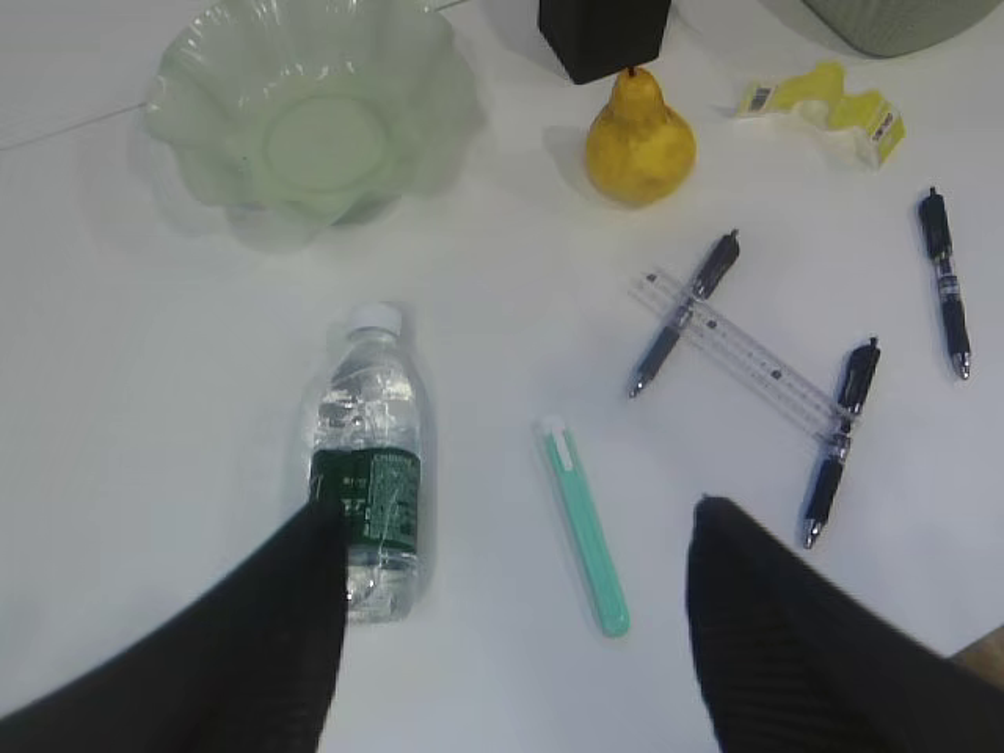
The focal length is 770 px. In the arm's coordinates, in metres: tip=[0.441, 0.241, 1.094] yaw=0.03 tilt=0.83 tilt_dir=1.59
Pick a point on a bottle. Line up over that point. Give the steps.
Bottle: pixel (367, 435)
Where the gripper would land: (494, 684)
Error right in the image ≈ -0.070 m
Error up in the image ≈ 0.118 m
Image right, in the arm's axes = (cos(yaw), sin(yaw)) = (cos(0.03), sin(0.03)) = (1.000, 0.030)
Image up, in the arm's axes = (-sin(yaw), cos(yaw)) = (-0.030, 1.000)
Move = error right × image right + error up × image up = -0.070 × (1.000, 0.030) + 0.118 × (-0.030, 1.000) = (-0.074, 0.116) m
Goal = tip + move = (0.441, 0.241) + (-0.074, 0.116) = (0.367, 0.357) m
Distance to move = √((-0.074)² + 0.116²) = 0.138 m
Lined up to begin with (within 0.02 m)? 0.138 ≥ 0.02, so no
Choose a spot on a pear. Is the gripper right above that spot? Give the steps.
Pear: pixel (639, 145)
Where the gripper would land: (494, 684)
Error right in the image ≈ 0.087 m
Error up in the image ≈ 0.318 m
Image right, in the arm's axes = (cos(yaw), sin(yaw)) = (cos(0.03), sin(0.03)) = (1.000, 0.030)
Image up, in the arm's axes = (-sin(yaw), cos(yaw)) = (-0.030, 1.000)
Move = error right × image right + error up × image up = 0.087 × (1.000, 0.030) + 0.318 × (-0.030, 1.000) = (0.077, 0.321) m
Goal = tip + move = (0.441, 0.241) + (0.077, 0.321) = (0.518, 0.562) m
Distance to move = √(0.077² + 0.321²) = 0.330 m
Lined up (within 0.02 m)? 0.330 ≥ 0.02, so no
